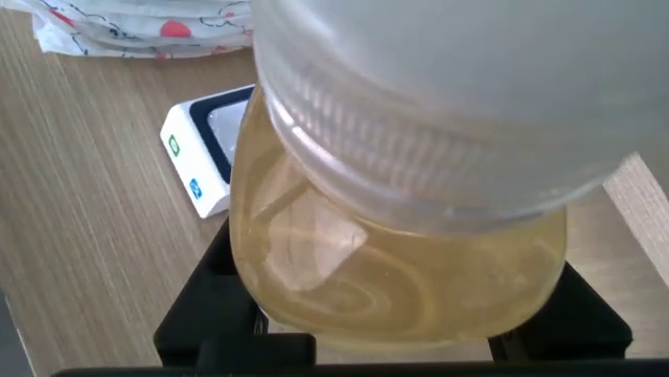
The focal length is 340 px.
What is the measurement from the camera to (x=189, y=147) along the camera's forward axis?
11.42 inches

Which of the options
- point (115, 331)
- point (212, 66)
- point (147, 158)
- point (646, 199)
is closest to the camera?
point (646, 199)

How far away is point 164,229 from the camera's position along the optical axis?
303 millimetres

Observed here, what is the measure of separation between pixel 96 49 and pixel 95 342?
0.25 metres

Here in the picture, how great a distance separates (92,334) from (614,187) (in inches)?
14.81

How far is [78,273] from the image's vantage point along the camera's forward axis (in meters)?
0.26

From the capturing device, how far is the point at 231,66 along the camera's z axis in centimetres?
40.7

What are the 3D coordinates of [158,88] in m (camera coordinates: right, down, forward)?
(-0.180, -0.102, 0.348)

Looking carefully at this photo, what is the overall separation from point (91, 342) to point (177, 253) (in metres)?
0.09

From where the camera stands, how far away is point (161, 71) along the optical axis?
357 mm

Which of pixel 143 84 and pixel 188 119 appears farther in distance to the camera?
pixel 143 84

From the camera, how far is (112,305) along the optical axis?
0.867 feet

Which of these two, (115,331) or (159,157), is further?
(159,157)

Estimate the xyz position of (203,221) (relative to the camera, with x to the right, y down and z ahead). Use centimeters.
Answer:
(-12.4, 3.2, 32.3)

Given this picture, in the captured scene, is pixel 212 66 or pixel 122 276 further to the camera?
pixel 212 66

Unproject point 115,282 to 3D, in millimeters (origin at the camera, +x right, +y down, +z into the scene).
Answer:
(-175, 76, 271)

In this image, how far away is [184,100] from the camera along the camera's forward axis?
0.36 meters

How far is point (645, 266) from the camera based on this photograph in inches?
8.61

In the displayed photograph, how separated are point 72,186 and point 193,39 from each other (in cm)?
17.9

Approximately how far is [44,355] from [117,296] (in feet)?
0.18

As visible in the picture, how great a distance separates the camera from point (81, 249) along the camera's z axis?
0.27 m

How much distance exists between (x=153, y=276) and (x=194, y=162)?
0.335ft

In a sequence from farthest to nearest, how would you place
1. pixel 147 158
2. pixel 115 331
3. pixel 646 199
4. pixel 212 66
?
pixel 212 66
pixel 147 158
pixel 115 331
pixel 646 199
